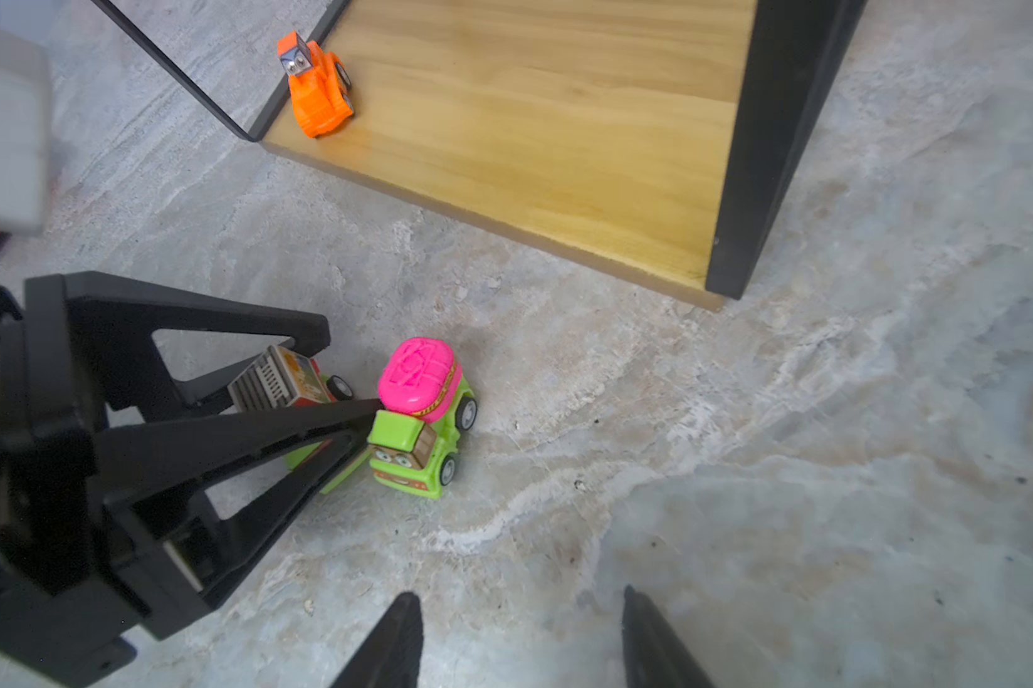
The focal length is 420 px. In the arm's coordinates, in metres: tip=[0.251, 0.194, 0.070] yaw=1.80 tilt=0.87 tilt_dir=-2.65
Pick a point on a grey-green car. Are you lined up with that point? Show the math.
Grey-green car: at (284, 384)
Where the gripper would land if it went straight down: (565, 590)
Error right in the picture ≈ -0.100 m
Error up in the picture ≈ 0.069 m
Picture right, in the arm's axes = (cos(yaw), sin(yaw)) = (cos(1.80), sin(1.80)) = (-0.227, 0.974)
Picture up, in the arm's axes = (-sin(yaw), cos(yaw)) = (-0.974, -0.227)
Move = error right · picture right + error up · picture up = -0.100 · (-0.227, 0.974) + 0.069 · (-0.974, -0.227) = (-0.045, -0.113) m
Target = tip + move = (0.251, 0.194) + (-0.045, -0.113) = (0.206, 0.081) m
Length of the move = √((-0.045)² + (-0.113)²) = 0.122 m
Lined up (within 0.02 m)? 0.122 ≥ 0.02, so no
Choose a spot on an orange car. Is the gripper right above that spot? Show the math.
Orange car: at (315, 91)
Where the gripper would land if it went straight down: (565, 590)
Error right in the picture ≈ -0.115 m
Error up in the picture ≈ 0.221 m
Picture right, in the arm's axes = (cos(yaw), sin(yaw)) = (cos(1.80), sin(1.80)) = (-0.227, 0.974)
Picture up, in the arm's axes = (-sin(yaw), cos(yaw)) = (-0.974, -0.227)
Move = error right · picture right + error up · picture up = -0.115 · (-0.227, 0.974) + 0.221 · (-0.974, -0.227) = (-0.189, -0.162) m
Target = tip + move = (0.251, 0.194) + (-0.189, -0.162) = (0.062, 0.032) m
Length of the move = √((-0.189)² + (-0.162)²) = 0.249 m
Lined up (within 0.02 m)? 0.249 ≥ 0.02, so no
